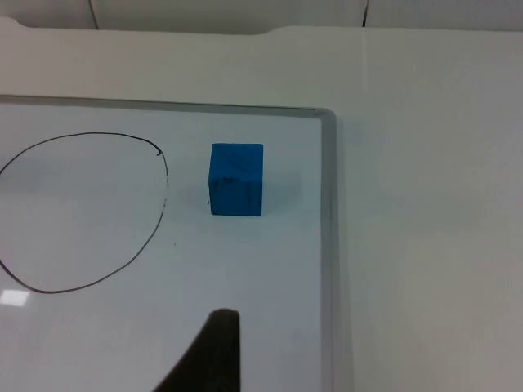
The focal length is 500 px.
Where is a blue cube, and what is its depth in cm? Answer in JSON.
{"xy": [237, 163], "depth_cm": 45.0}
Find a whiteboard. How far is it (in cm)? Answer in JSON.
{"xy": [82, 198], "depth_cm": 49.3}
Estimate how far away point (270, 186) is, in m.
0.501
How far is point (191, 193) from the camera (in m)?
0.495
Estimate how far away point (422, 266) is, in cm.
43.8
